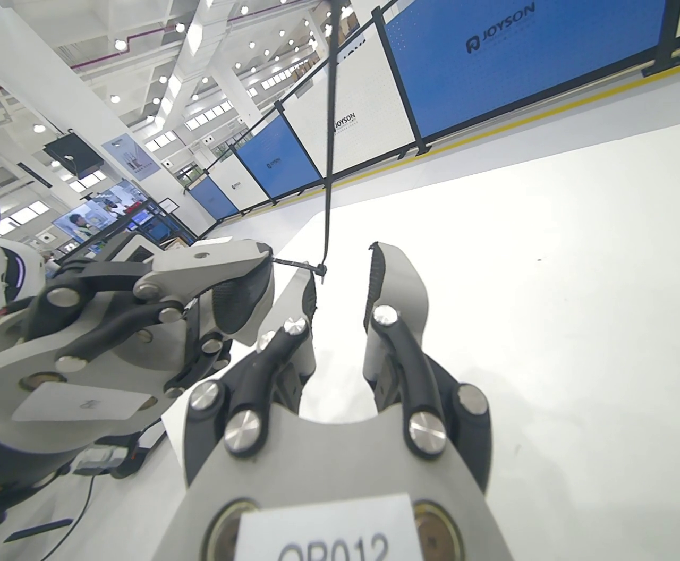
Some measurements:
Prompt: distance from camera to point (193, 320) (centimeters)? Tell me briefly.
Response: Around 14.0cm.

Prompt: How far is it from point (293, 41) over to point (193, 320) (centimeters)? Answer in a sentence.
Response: It comes to 735.0cm.

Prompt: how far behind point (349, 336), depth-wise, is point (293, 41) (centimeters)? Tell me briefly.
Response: 502.6cm behind.

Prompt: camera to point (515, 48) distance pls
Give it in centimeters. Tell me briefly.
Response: 153.1cm or so.

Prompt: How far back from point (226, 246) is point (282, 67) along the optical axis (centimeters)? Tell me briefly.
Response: 517.6cm farther.

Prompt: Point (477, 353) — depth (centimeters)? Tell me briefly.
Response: Roughly 21.7cm.

